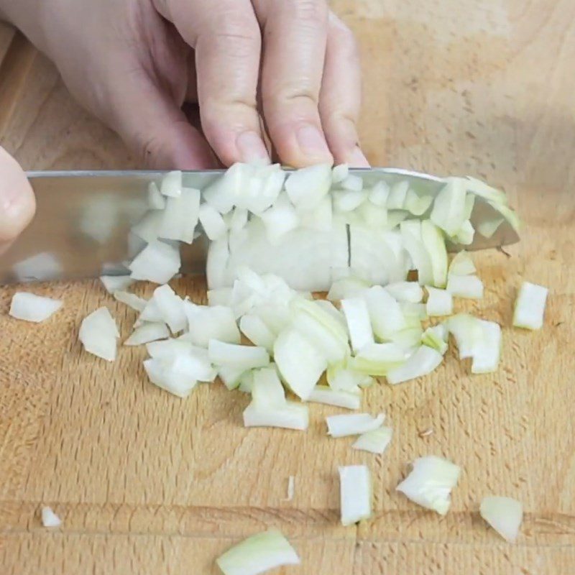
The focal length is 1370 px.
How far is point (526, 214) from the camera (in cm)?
42.2
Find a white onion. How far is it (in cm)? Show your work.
Pixel: (355, 494)
Edge pixels: (354, 522), (355, 465)
Apparent size = √((355 - 354)² + (522 - 465)²) = 57 px
Actual size ≈ 1.5 cm
Distance from the camera = focal length × actual size / apparent size = 1370 × 1.5 / 57 = 36.1 cm
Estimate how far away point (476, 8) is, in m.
0.496
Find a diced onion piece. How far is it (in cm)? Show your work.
Pixel: (298, 362)
Edge pixels: (284, 329), (310, 394)
Apparent size = √((310 - 284)² + (394 - 329)²) = 70 px
Actual size ≈ 1.9 cm
Distance from the camera = focal length × actual size / apparent size = 1370 × 1.9 / 70 = 37.2 cm
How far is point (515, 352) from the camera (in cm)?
38.8
